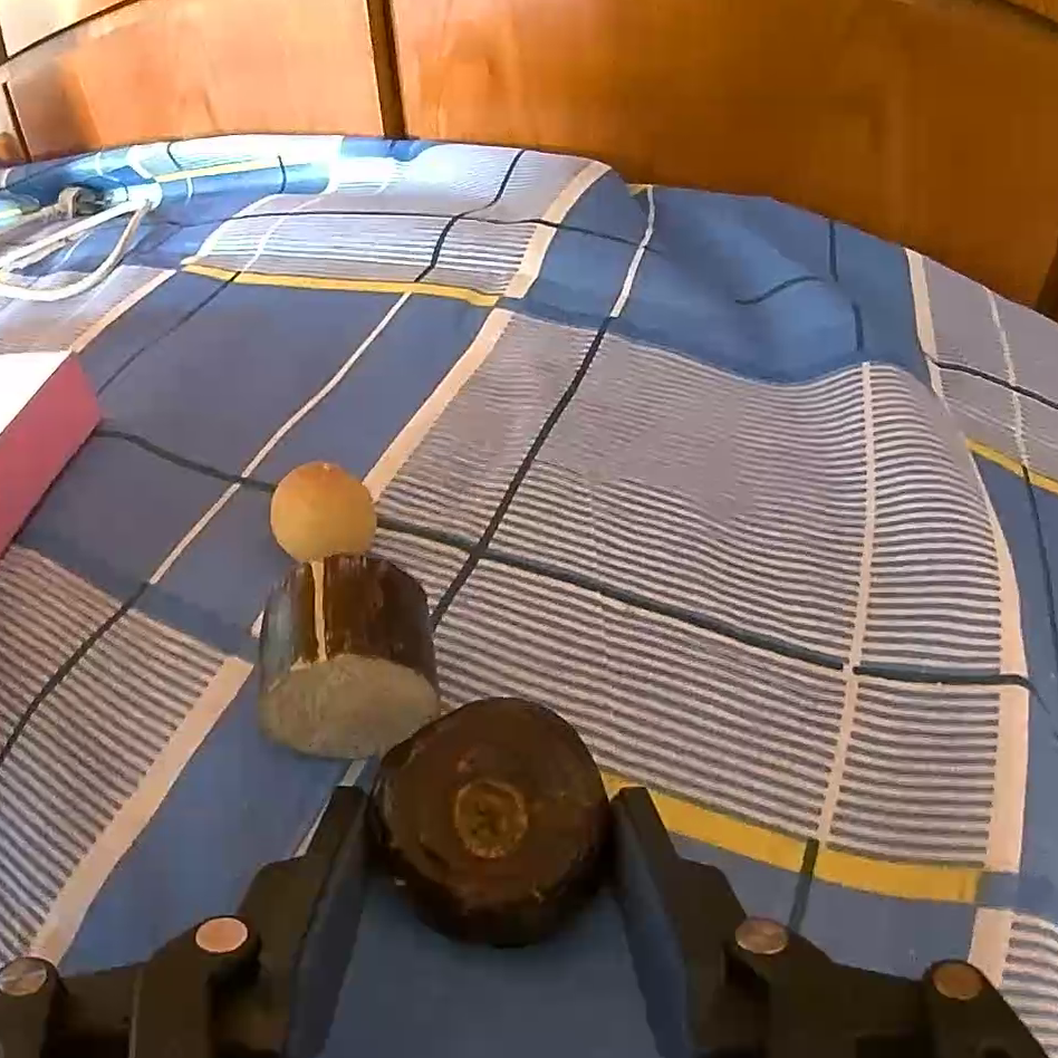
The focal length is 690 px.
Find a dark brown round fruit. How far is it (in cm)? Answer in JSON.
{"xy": [488, 817], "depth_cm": 10.7}
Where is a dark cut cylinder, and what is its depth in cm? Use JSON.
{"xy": [345, 625], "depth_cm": 11.7}
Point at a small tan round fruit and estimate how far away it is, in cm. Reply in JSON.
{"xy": [320, 515], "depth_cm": 15.7}
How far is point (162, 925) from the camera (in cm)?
11.4
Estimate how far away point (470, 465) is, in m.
0.19
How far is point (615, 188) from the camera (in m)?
0.27
